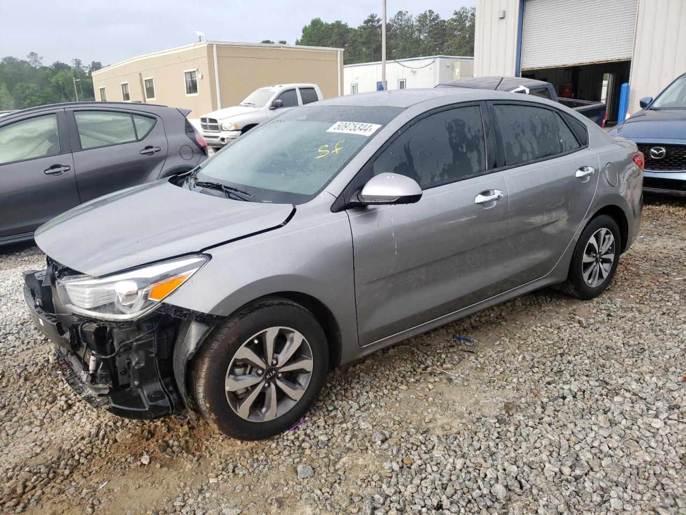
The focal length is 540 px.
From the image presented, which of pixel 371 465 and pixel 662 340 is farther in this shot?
pixel 662 340

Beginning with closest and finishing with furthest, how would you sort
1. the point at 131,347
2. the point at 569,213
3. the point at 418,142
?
the point at 131,347
the point at 418,142
the point at 569,213

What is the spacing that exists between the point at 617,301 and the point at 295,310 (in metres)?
3.01

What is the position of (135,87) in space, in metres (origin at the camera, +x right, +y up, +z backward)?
(-12.75, 10.48, -33.19)

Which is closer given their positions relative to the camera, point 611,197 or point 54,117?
point 611,197

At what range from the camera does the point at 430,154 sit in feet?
10.6

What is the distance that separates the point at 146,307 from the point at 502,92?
112 inches

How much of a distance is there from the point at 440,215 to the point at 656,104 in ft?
23.0

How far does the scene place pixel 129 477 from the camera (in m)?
2.52

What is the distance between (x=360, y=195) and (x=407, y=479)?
1400 millimetres

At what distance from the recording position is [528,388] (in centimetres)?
317

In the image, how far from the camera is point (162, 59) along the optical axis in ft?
96.8

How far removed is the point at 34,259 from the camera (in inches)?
233

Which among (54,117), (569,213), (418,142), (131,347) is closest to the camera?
(131,347)

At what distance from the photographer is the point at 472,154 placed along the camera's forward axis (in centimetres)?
343

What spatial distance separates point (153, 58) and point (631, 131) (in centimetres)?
2889

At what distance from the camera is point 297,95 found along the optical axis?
50.9 ft

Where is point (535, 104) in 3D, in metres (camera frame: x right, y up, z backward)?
(1.39, 1.10, -3.90)

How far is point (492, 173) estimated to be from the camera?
346 cm

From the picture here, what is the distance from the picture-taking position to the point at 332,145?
3.15m

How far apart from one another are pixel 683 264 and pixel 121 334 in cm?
507

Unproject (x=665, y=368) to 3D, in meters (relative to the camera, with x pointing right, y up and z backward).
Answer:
(1.99, -0.69, -3.33)
